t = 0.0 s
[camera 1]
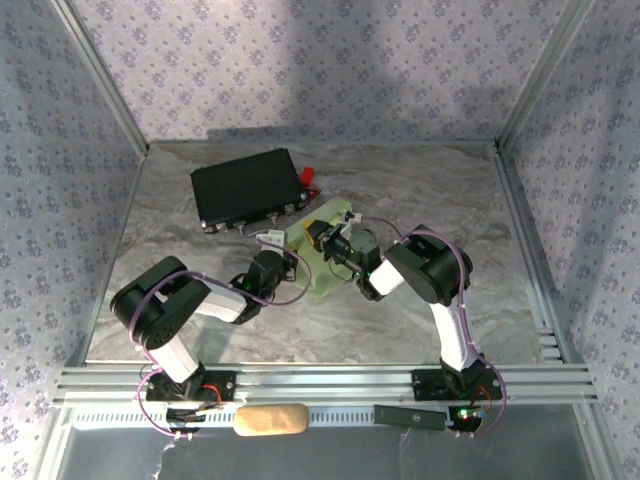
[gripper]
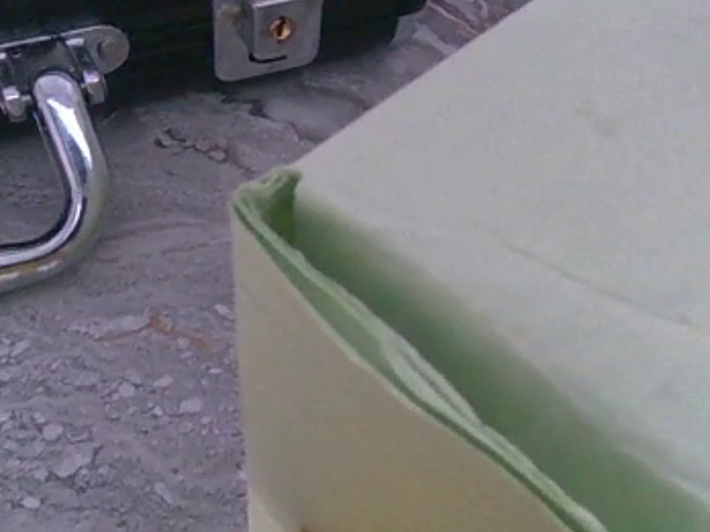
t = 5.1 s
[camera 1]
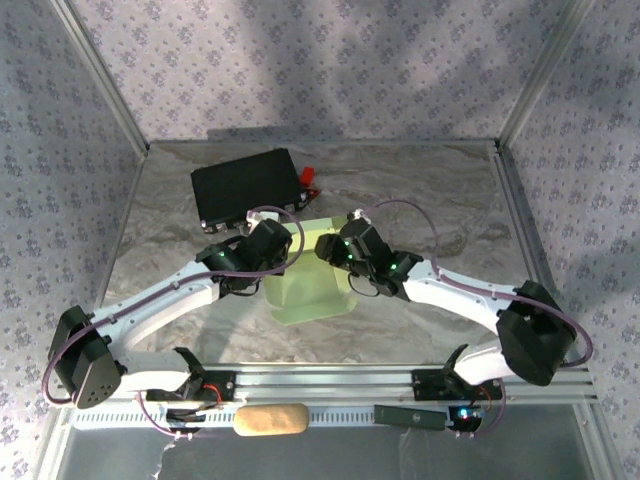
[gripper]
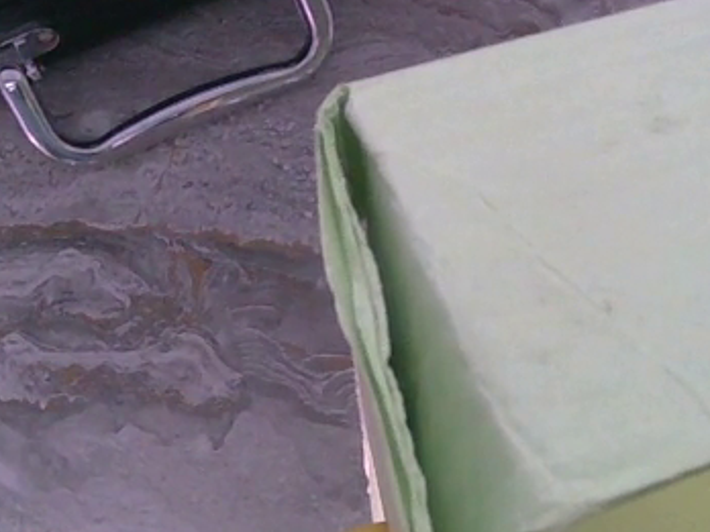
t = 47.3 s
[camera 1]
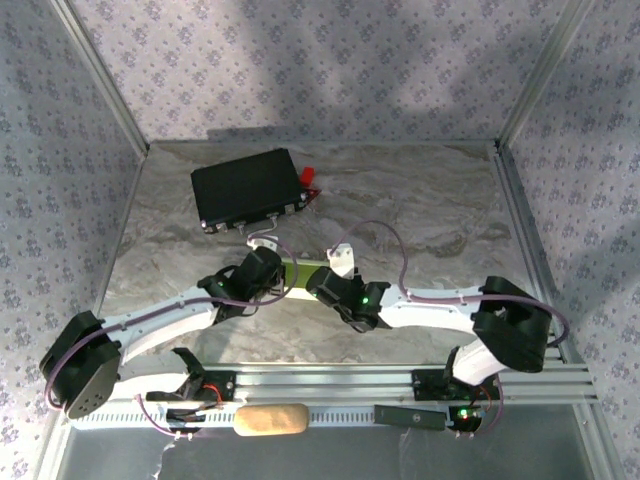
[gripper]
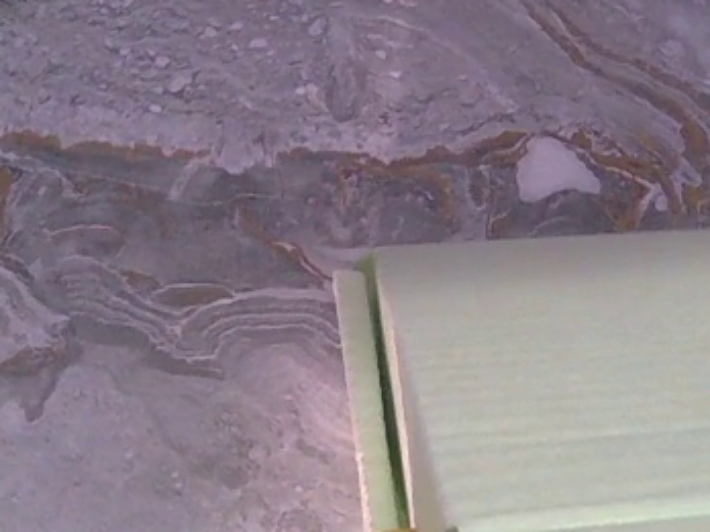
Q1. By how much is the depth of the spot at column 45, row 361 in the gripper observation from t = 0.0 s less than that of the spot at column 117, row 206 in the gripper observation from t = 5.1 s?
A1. 11.2 centimetres

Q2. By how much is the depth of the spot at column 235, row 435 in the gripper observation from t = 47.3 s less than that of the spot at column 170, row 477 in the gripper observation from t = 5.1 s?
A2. 6.6 centimetres

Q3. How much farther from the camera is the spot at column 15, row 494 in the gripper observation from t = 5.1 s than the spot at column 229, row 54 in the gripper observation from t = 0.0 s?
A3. 5.8 centimetres

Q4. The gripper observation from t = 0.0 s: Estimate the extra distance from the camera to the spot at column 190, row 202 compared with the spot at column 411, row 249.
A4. 12.2 centimetres

